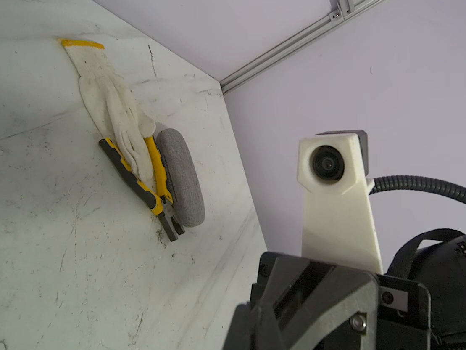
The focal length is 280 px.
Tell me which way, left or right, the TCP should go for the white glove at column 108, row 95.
left

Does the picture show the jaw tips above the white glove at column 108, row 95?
no

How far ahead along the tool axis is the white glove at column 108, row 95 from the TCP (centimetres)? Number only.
34.4

